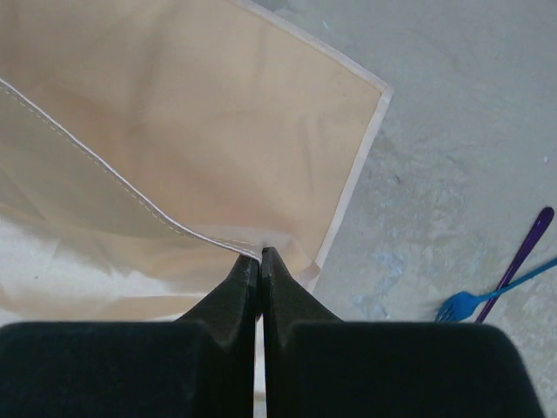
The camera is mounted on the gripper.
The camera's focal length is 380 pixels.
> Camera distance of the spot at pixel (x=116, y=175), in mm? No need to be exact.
The camera is 237 millimeters from the spot at pixel (x=116, y=175).
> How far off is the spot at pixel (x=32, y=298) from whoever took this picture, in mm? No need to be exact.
About 230 millimeters from the camera.
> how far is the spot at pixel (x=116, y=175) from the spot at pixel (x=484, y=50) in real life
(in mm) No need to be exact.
Close to 289 millimeters.
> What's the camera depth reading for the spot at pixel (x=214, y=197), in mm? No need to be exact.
Looks like 256 millimeters.
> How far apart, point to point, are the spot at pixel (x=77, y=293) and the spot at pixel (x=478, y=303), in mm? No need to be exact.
About 310 millimeters, straight-line.
